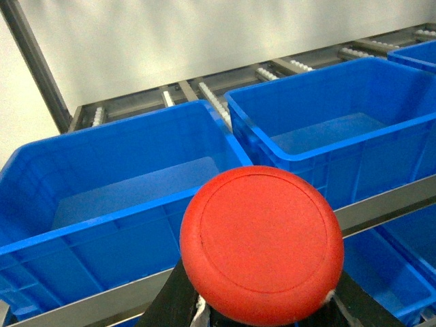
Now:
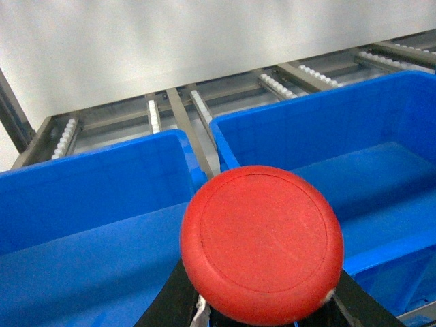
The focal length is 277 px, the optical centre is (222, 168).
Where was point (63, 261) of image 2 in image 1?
[119, 197]
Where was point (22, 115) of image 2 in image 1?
[63, 103]
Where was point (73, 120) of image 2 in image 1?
[100, 109]
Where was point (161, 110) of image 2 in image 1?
[175, 99]
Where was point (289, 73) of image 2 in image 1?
[282, 67]
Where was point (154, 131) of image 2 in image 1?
hidden
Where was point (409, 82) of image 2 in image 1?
[369, 65]
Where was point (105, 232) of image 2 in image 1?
[147, 178]
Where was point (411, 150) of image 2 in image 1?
[374, 118]
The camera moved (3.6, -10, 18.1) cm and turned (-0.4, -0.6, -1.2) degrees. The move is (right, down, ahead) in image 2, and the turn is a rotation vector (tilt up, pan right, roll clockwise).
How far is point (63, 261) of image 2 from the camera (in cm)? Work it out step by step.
Same point in image 1: (119, 197)
Lens distortion: small
Without the rotation = (119, 197) rotated by (0.4, 0.6, 1.2) degrees = (122, 193)
Shift in y = 193 - 261 = -68 px
Pixels from centre = 193 - 168 = 25 px
Depth = (focal length · move down - pixels from centre · move ahead) / shift = (277 · (-10) - 25 · 18.1) / (-68) = (-2770 - 452.5) / (-68) = -3222.5 / (-68) = 47.4 cm
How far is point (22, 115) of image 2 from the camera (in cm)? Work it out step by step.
Same point in image 1: (63, 103)
Lens distortion: small
Without the rotation = (63, 103) rotated by (0.4, 0.6, 1.2) degrees = (68, 98)
Shift in x = 68 - 22 = 46 px
Pixels from centre = 68 - 222 = -154 px
Depth = (focal length · move right - pixels from centre · move ahead) / shift = (277 · 3.6 - (-154) · 18.1) / 46 = (997.2 - (-2787.4)) / 46 = 3784.6 / 46 = 82.3 cm
